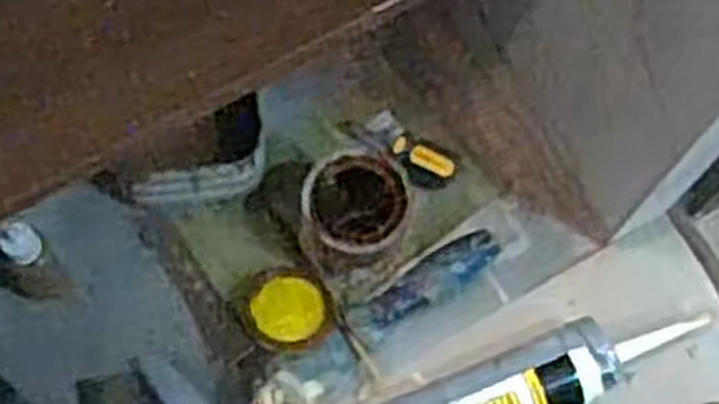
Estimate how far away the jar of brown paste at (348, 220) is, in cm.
77.1
